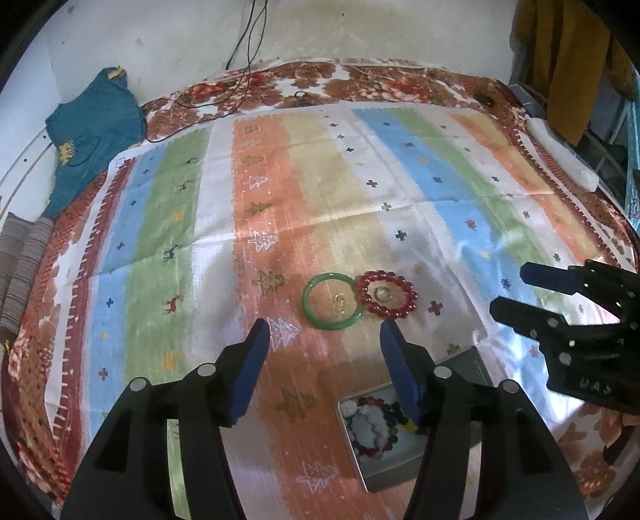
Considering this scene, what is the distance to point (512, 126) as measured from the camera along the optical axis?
0.62m

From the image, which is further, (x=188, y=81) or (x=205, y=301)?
(x=188, y=81)

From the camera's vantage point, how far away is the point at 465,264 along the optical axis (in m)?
0.32

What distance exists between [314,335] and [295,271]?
0.09 m

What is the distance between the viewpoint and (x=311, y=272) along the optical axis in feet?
1.02

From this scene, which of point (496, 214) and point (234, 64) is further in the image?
point (234, 64)

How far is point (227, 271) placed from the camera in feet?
1.00

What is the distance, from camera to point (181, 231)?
338mm

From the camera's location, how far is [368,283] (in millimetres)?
298

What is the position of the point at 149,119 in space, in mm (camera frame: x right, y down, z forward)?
(-587, -484, 557)

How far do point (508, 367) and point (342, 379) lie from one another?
0.701 ft

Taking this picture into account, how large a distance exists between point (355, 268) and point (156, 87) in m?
1.01

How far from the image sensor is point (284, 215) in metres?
0.36

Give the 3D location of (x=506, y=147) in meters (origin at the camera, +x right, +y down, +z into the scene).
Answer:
(0.564, -0.361, 0.543)

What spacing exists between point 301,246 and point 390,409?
0.761 feet

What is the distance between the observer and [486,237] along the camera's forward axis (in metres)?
0.35

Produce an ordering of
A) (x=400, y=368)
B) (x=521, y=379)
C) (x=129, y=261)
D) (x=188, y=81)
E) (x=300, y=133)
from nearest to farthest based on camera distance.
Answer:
(x=400, y=368), (x=521, y=379), (x=129, y=261), (x=300, y=133), (x=188, y=81)

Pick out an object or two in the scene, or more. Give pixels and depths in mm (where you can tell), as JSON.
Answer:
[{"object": "teal garment", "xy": [92, 136]}, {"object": "striped cloth", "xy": [320, 192], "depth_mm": 386}, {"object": "red bead bracelet", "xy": [387, 295]}, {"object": "green bangle", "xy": [330, 306]}, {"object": "white power strip", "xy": [560, 150]}]
